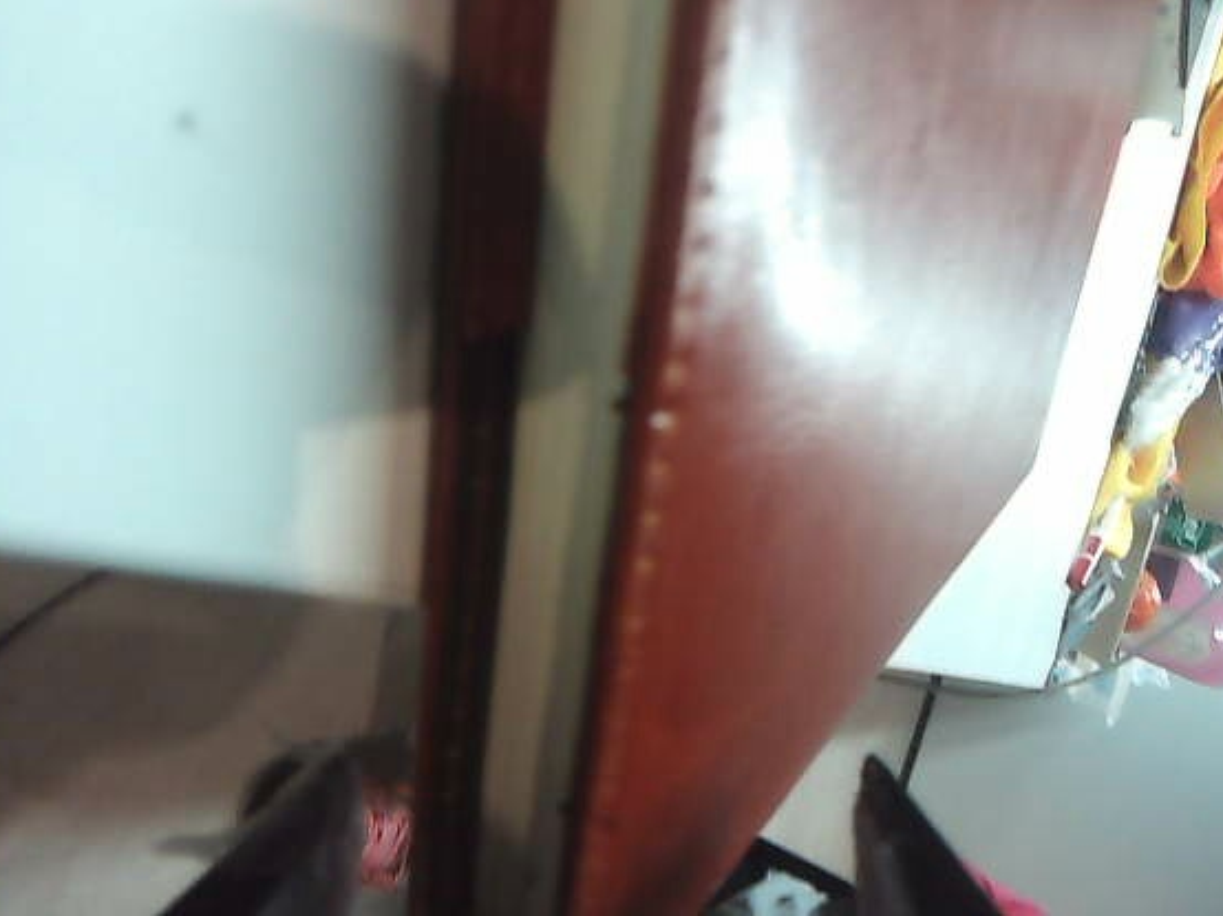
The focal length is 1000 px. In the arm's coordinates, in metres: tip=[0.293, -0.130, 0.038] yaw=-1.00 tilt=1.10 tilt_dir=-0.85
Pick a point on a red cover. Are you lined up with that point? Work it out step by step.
Red cover: pixel (857, 341)
Where the gripper would land if lowered vertically: (600, 790)
Error right in the image ≈ 0.030 m
Error up in the image ≈ 0.038 m
Image right, in the arm's axes = (cos(yaw), sin(yaw)) = (cos(-1.00), sin(-1.00)) = (0.540, -0.841)
Image up, in the arm's axes = (-sin(yaw), cos(yaw)) = (0.841, 0.540)
Move = error right × image right + error up × image up = 0.030 × (0.540, -0.841) + 0.038 × (0.841, 0.540) = (0.048, -0.005) m
Target = tip + move = (0.293, -0.130) + (0.048, -0.005) = (0.341, -0.135) m
Length of the move = √(0.048² + (-0.005)²) = 0.048 m
Lined up (within 0.02 m)? 0.048 ≥ 0.02, so no
